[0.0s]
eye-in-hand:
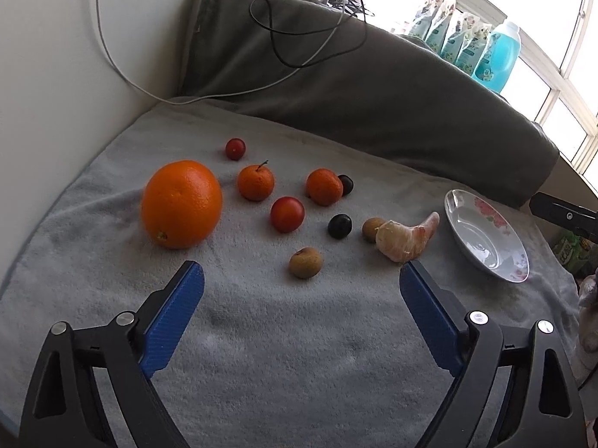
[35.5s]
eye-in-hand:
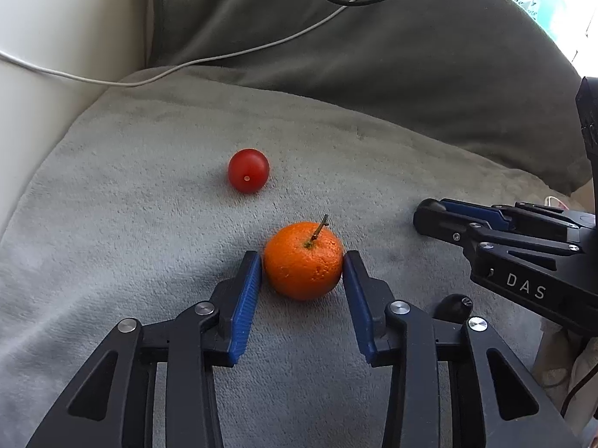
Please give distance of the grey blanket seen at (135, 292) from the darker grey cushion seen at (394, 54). Somewhere around 27.7 cm.
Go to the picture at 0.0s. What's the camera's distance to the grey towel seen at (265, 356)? 14.9 cm, roughly.
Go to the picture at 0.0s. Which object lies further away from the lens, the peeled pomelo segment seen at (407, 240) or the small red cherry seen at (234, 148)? It would be the small red cherry.
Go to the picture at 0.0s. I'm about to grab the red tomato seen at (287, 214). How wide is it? Somewhere near 3.3 cm.
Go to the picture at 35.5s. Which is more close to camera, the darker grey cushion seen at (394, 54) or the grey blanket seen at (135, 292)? The grey blanket is closer.
